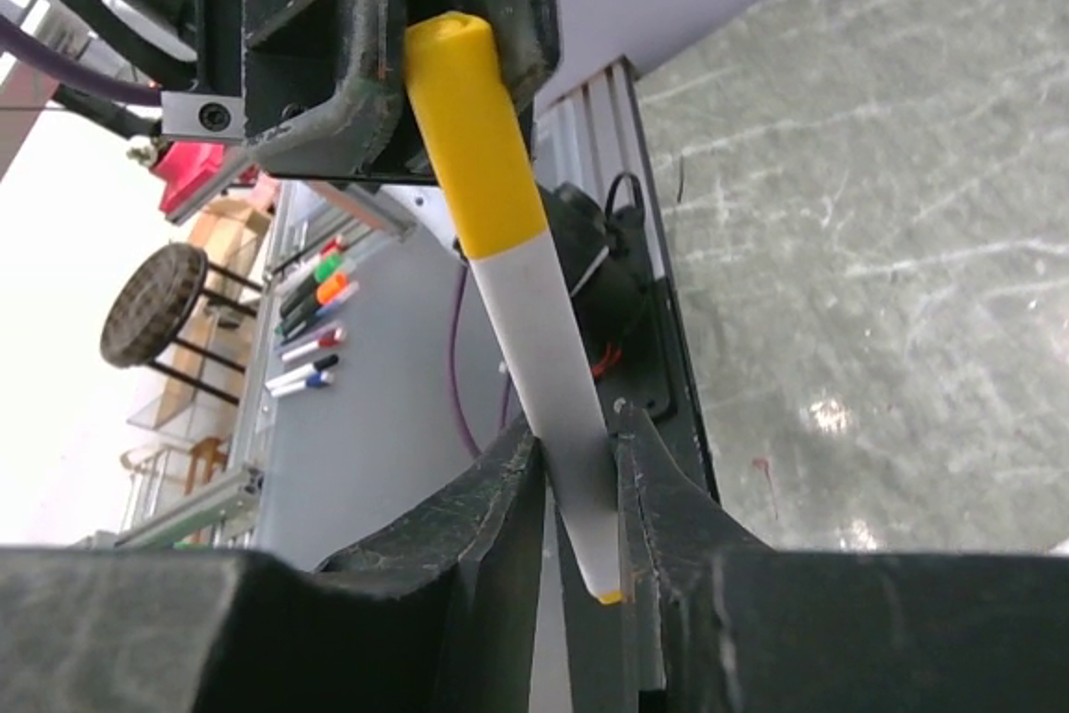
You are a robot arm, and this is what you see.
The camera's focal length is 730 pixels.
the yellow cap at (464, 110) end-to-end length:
3.2 cm.
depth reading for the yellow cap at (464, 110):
9.0 cm.
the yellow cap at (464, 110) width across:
1.2 cm.
